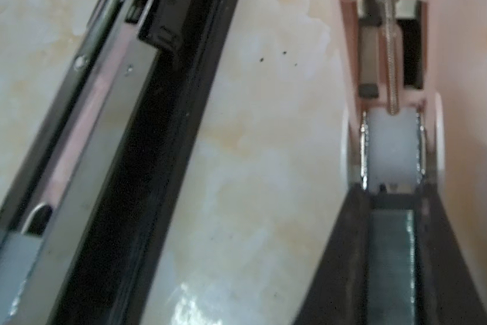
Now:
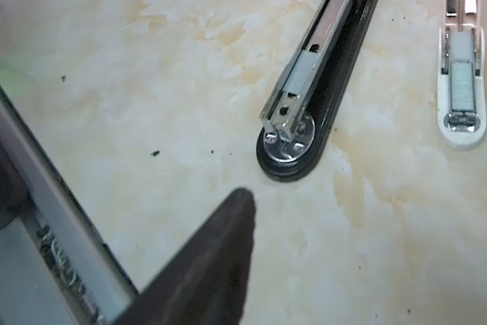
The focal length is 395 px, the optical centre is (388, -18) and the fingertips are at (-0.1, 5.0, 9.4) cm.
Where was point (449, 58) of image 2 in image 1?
[368, 182]
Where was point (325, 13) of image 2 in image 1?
[75, 114]
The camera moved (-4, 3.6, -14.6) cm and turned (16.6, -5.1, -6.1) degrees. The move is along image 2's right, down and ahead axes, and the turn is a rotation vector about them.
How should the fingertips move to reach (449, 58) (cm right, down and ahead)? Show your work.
Same point in image 1: (368, 182)
Lens distortion: small
With the camera's turn undone = (368, 182) rotated by (-16.6, 5.1, 6.1) degrees = (370, 353)
Shift in y = 353 - 58 = 295 px
Pixels from centre = 353 - (-18) = 371 px
Depth = (focal length * move down - pixels from centre * move ahead) / shift = (395 * 3.6 - 371 * (-14.6)) / 295 = (1422 - (-5416.6)) / 295 = 6838.6 / 295 = 23.2 cm
Right of the camera ≈ 3.6 cm
Down from the camera ≈ 4.2 cm
From the fingertips = (right, down, depth) - fingertips = (3.6, 4.2, 23.2) - (-0.1, 5.0, 9.4) = (3.7, -0.8, 13.8) cm
Is that point where the fingertips would close? no
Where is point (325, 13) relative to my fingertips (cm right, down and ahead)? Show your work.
Same point in image 1: (75, 114)
Lens distortion: small
With the camera's turn undone = (75, 114) rotated by (-16.6, 5.1, 6.1) degrees = (73, 206)
Shift in x = 73 - 325 = -252 px
Pixels from centre = 73 - 388 = -315 px
Depth = (focal length * move right - pixels from centre * move ahead) / shift = (395 * (-4) - (-315) * (-14.6)) / (-252) = (-1580 - 4599) / (-252) = -6179 / (-252) = 24.5 cm
Right of the camera = (x - centre x) * depth / focal length = (325 - 388) * 24.5 / 395 = -3.9 cm
Down from the camera = (y - centre y) * depth / focal length = (13 - (-18)) * 24.5 / 395 = 1.9 cm
From the fingertips = (right, down, depth) - fingertips = (-3.9, 1.9, 24.5) - (-0.1, 5.0, 9.4) = (-3.8, -3.1, 15.1) cm
Is that point where the fingertips would close? no
